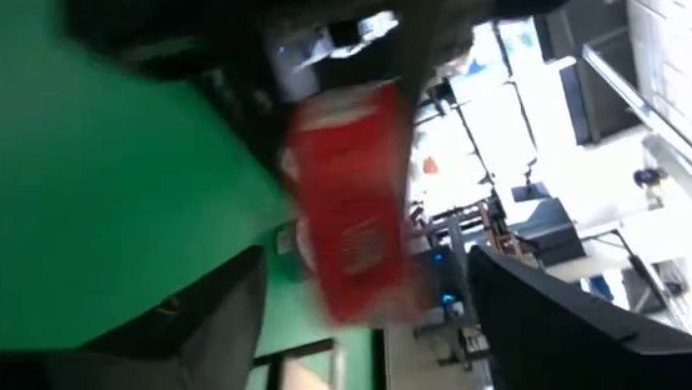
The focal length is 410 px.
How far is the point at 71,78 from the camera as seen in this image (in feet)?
1.091

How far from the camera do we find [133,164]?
1.180 ft

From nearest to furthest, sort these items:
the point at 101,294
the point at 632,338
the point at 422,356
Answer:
the point at 632,338, the point at 101,294, the point at 422,356

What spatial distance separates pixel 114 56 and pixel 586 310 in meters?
0.166

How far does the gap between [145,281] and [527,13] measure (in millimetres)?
323

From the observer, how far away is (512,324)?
0.286 ft

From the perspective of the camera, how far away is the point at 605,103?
15.212 feet

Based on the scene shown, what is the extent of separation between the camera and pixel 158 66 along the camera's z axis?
173 mm

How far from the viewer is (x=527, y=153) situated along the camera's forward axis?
4793mm

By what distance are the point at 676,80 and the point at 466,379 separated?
3730 millimetres

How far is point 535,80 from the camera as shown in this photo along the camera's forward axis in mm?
4697

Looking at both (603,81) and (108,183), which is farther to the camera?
(603,81)

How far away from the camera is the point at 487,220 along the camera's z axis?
3.986 metres

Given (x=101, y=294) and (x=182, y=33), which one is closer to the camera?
(x=182, y=33)

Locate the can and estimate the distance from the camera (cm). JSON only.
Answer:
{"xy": [347, 219], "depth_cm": 11.1}

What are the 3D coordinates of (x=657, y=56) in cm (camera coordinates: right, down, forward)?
(325.1, -143.8, 427.8)

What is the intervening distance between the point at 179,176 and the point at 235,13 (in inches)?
12.15

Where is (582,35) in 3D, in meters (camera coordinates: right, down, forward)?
(2.677, -1.800, 4.632)
